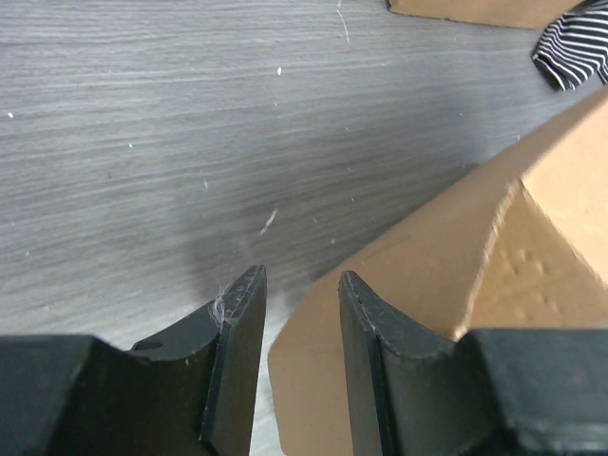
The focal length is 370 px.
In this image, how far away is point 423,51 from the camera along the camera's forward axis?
378 millimetres

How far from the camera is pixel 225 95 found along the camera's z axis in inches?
11.00

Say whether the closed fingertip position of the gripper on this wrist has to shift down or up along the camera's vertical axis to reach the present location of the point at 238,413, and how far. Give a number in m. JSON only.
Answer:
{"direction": "down", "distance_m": 0.029}

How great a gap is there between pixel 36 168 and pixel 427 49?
0.362 m

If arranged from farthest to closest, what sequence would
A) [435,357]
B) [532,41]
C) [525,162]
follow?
[532,41], [525,162], [435,357]

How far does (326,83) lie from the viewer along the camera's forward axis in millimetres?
321

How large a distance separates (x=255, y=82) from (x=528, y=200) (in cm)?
22.2

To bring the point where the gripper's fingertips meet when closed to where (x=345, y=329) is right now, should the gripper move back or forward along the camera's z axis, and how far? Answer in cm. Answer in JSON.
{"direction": "back", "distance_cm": 2.6}

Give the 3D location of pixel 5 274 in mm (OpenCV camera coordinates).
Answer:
(-174, 26, 214)

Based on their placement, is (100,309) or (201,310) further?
(100,309)

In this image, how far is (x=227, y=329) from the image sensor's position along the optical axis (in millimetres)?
86

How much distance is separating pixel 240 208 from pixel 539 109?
0.421m

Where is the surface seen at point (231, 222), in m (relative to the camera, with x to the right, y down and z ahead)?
(-0.055, -0.005, 0.279)

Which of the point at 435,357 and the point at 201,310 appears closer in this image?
the point at 435,357

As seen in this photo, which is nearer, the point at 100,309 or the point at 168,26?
the point at 100,309

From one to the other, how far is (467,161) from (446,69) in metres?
0.101

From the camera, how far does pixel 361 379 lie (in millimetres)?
90

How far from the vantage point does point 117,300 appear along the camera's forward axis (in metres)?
0.241

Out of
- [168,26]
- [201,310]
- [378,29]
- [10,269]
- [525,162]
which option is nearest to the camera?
[201,310]

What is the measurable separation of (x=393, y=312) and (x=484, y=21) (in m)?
0.444

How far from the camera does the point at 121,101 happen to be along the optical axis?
0.805ft

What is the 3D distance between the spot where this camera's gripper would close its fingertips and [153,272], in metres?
0.144

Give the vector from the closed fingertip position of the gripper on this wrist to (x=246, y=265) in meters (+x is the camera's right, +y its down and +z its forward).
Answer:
(-0.042, 0.010, 0.134)

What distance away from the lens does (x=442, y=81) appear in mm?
390

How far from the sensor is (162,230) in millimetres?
256

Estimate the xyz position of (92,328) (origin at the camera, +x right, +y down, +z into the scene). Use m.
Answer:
(-0.135, 0.063, 0.234)

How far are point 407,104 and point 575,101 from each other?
1.057ft
